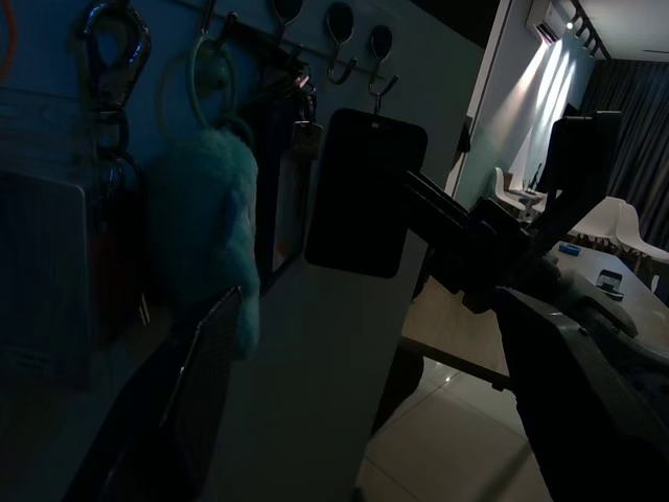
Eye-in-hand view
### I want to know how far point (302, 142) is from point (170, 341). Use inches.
Close to 6.1 in.

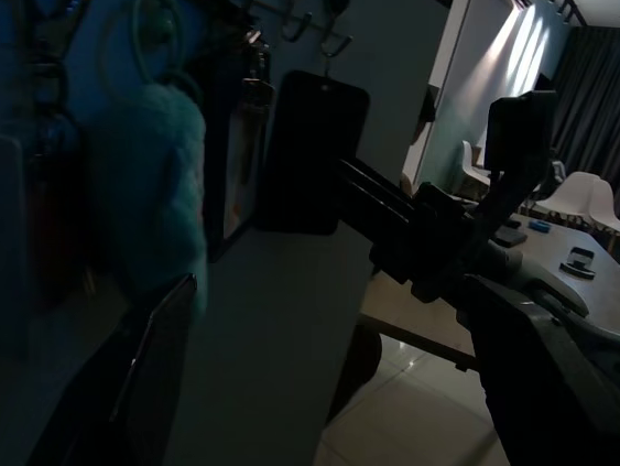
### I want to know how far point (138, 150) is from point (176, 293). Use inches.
Close to 2.6 in.

